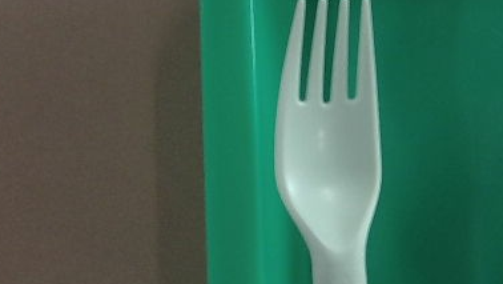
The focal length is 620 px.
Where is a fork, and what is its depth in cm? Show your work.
Pixel: (328, 138)
Edges: (287, 211), (374, 208)
Apparent size = √((374 - 287)² + (211 - 208)²) = 87 px
Physical size ≈ 2.1 cm
Depth = focal length × physical size / apparent size = 620 × 2.1 / 87 = 15.0 cm
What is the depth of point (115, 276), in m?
0.187
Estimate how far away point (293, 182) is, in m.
0.149
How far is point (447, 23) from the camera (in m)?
0.188
